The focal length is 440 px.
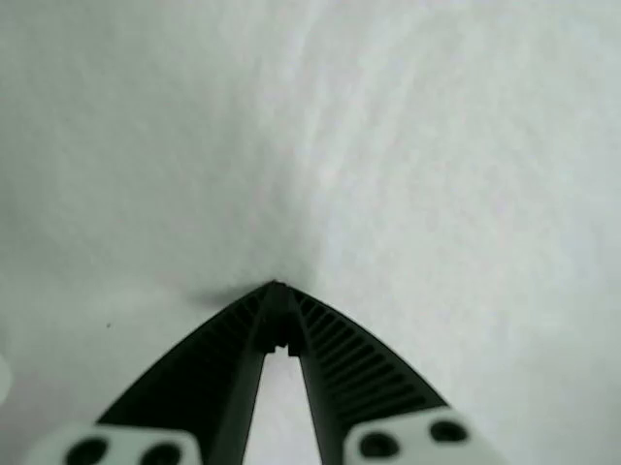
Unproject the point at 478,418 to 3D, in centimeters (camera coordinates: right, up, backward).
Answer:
(5.1, -5.6, -13.2)

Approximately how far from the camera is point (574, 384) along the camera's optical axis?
0.129 m

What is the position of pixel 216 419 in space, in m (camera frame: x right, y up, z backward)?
(-0.017, -0.033, -0.078)

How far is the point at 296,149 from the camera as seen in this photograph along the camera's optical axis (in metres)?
0.109

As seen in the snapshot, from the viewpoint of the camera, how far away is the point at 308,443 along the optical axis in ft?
0.443

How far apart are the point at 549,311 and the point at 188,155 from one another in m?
0.106

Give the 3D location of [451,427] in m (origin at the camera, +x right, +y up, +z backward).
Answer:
(0.024, -0.034, -0.076)

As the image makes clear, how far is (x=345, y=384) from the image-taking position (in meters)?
0.088

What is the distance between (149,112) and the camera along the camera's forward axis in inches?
4.21

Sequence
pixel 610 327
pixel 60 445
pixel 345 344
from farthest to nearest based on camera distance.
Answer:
pixel 610 327 > pixel 345 344 > pixel 60 445

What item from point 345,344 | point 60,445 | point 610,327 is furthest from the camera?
point 610,327

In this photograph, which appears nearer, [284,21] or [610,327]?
[284,21]

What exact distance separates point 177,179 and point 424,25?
7.0 centimetres

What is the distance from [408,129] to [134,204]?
72mm

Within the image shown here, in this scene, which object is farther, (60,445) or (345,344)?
(345,344)

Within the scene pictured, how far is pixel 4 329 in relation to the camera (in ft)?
0.408

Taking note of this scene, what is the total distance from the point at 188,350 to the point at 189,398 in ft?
0.050

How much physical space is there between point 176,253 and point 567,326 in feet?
0.361

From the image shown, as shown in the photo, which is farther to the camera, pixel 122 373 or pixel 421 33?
pixel 122 373

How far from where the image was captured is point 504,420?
0.435 feet

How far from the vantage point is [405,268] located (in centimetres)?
11.8

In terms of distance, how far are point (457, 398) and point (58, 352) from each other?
0.384ft

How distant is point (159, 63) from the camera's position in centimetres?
10.4
